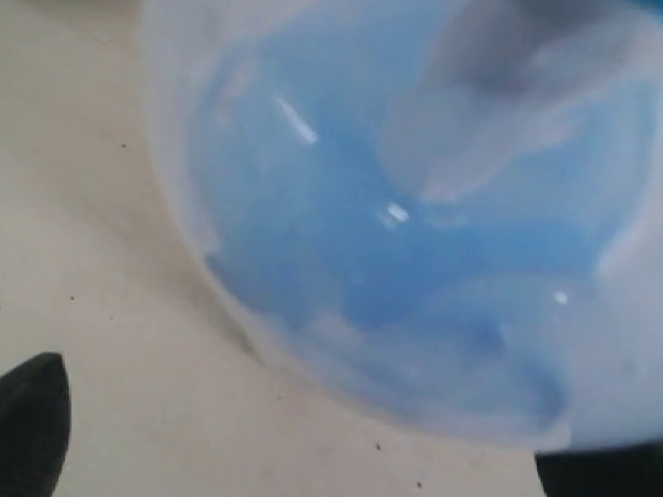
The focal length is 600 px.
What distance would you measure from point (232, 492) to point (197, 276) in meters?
0.077

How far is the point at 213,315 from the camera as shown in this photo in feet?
0.728

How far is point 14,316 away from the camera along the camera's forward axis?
0.215 meters

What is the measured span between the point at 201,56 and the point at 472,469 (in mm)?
190

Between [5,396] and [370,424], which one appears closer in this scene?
[5,396]

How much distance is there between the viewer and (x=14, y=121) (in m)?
0.236

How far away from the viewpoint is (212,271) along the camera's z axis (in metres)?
0.227

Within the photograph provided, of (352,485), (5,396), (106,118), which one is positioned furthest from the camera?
(106,118)

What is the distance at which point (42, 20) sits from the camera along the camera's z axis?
0.248 metres

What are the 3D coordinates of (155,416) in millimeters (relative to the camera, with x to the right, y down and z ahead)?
(-61, 58, 209)

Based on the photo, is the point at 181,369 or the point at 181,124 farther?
the point at 181,124

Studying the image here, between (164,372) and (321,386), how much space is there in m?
0.056

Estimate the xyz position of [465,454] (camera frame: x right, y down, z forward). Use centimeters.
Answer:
(4.7, 7.2, 21.6)

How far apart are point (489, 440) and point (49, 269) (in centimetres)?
17.1

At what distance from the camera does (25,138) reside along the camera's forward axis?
23.4 centimetres

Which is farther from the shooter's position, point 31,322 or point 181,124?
point 181,124

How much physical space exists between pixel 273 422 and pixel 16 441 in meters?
0.138

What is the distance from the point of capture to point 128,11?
25.2 cm

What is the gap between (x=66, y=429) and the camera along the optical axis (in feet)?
0.324

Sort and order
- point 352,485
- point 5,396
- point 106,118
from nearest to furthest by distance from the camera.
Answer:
point 5,396 → point 352,485 → point 106,118

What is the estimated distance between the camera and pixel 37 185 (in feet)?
0.753

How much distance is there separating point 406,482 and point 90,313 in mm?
127

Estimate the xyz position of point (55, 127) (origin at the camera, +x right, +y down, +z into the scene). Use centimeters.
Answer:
(-10.9, -4.8, 23.7)
